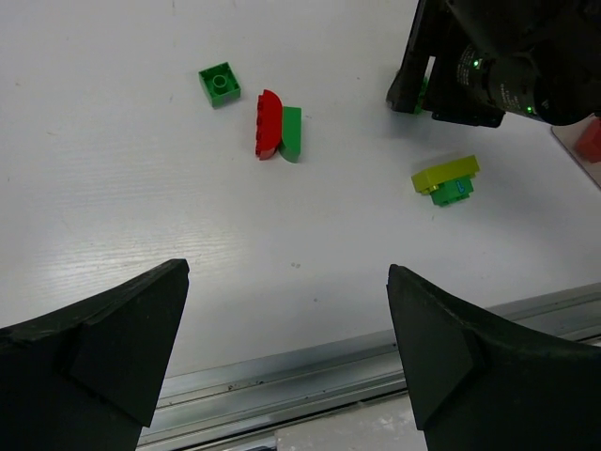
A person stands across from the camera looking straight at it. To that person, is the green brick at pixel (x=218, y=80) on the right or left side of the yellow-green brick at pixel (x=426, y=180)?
right
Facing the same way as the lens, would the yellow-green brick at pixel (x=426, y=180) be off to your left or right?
right
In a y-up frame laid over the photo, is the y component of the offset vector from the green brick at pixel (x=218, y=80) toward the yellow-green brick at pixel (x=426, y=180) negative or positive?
negative
